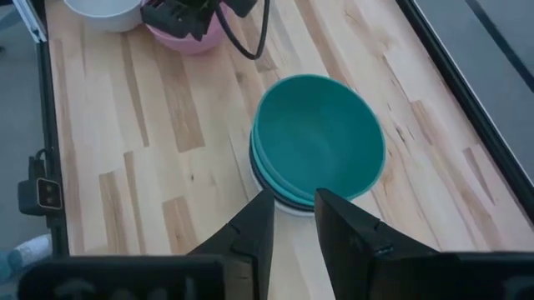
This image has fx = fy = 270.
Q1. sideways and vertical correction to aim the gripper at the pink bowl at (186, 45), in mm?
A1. Left 155mm; up 64mm

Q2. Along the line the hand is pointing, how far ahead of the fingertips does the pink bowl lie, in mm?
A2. 417mm

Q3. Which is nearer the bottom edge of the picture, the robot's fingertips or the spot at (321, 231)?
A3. The spot at (321, 231)

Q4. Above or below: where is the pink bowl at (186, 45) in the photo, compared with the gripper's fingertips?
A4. Above

